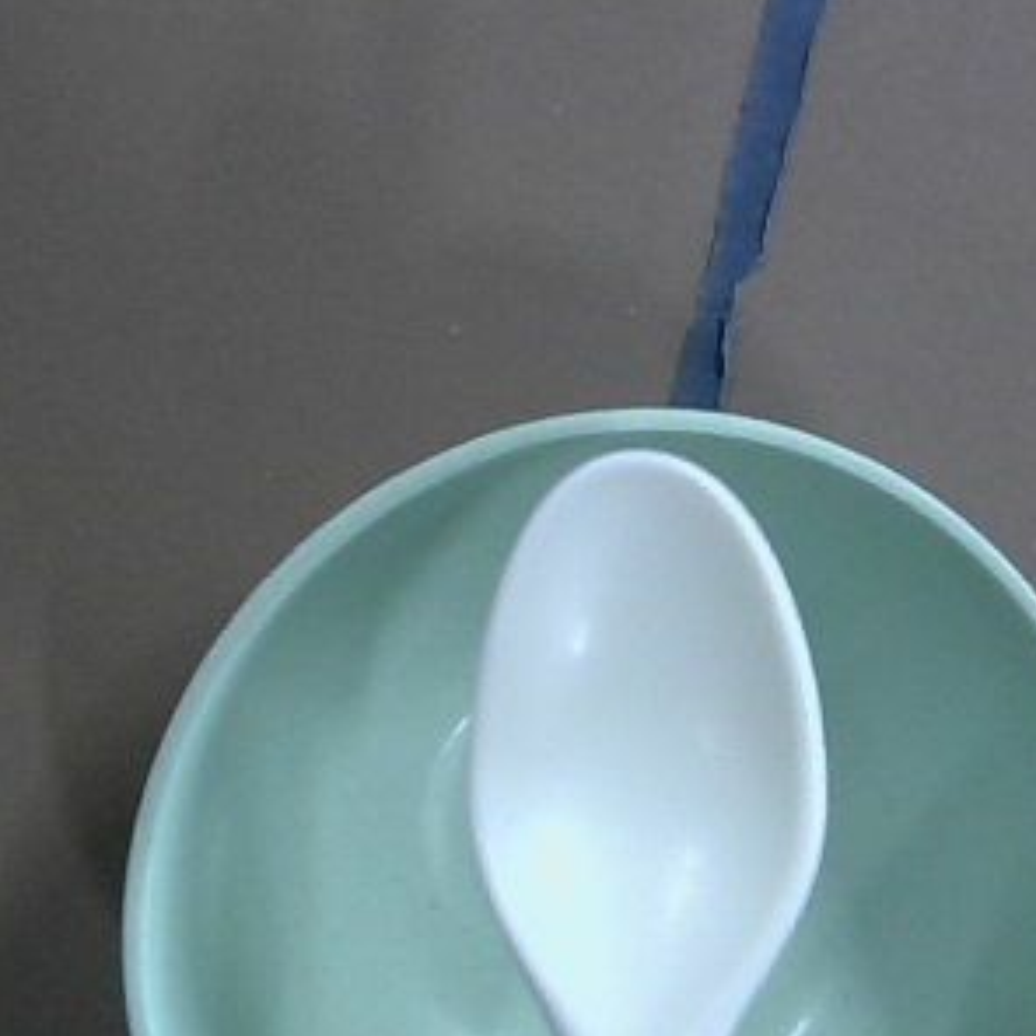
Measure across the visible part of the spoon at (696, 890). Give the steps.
Physical size ≈ 3.4 cm
Opposite edges: (488, 890), (810, 890)
Size in pixels = 810 - 488 = 322 px
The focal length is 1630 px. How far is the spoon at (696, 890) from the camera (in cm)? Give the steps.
Distance from the camera = focal length × physical size / size in pixels = 1630 × 3.4 / 322 = 17.2 cm
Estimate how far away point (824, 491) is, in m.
0.220
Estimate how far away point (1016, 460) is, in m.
0.275
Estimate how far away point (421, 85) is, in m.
0.262
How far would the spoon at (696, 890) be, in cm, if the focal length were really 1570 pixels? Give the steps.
Distance from the camera = focal length × physical size / size in pixels = 1570 × 3.4 / 322 = 16.6 cm
